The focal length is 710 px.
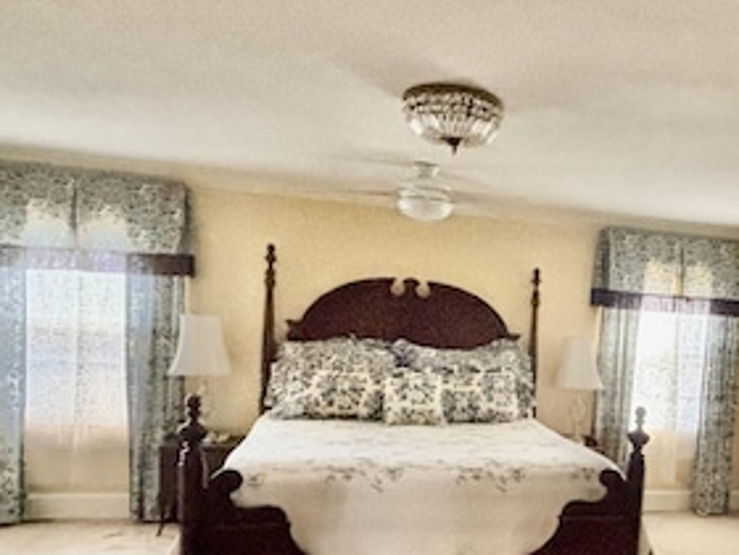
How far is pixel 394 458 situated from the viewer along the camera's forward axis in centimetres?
304

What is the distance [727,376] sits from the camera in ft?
15.7

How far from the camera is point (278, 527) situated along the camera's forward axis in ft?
9.25

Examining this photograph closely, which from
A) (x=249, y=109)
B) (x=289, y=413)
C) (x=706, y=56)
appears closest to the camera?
(x=706, y=56)

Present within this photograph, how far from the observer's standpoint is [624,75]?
230cm

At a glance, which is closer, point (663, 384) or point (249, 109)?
point (249, 109)

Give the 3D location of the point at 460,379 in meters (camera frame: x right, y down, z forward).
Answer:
(0.56, 0.61, 4.21)

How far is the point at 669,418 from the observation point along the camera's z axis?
4.86 metres

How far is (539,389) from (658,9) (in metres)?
3.46

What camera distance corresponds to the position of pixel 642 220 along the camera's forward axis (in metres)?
4.98

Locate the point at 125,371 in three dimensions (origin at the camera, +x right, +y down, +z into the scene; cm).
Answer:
(-140, 62, 482)

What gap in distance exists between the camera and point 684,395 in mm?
4862

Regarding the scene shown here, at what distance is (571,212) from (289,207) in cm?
189

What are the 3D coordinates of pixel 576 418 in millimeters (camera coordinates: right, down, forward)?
(1506, 1024, 4889)

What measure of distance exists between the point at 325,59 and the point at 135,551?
3.00m

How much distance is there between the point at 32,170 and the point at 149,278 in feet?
2.72

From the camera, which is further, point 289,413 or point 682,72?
point 289,413

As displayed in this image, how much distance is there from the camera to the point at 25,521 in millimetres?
4789

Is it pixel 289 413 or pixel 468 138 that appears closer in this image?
pixel 468 138

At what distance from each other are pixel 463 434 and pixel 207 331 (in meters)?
1.75

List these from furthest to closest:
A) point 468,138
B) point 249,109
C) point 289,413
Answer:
point 289,413 → point 249,109 → point 468,138

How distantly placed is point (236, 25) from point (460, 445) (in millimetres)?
1988

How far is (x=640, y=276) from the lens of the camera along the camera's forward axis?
4.86 meters
